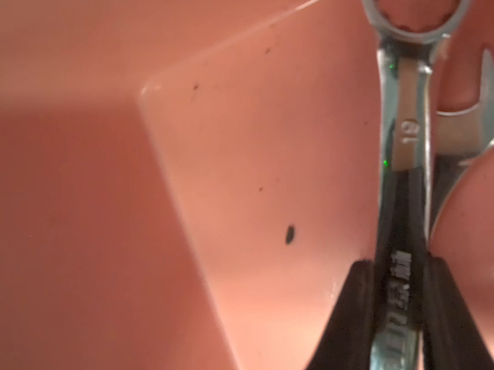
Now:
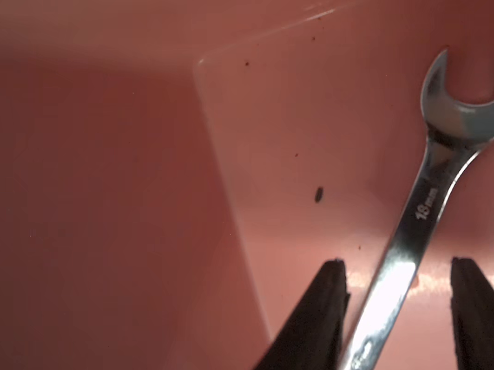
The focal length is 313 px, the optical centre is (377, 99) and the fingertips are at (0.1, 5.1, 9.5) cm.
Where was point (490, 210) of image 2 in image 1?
[489, 242]
